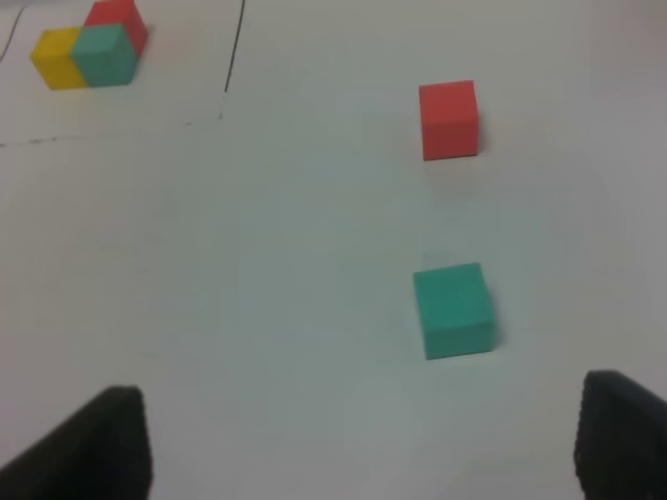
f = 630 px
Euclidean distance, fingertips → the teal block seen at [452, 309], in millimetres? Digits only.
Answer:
254
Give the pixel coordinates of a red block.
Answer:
[448, 119]
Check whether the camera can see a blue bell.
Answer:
no
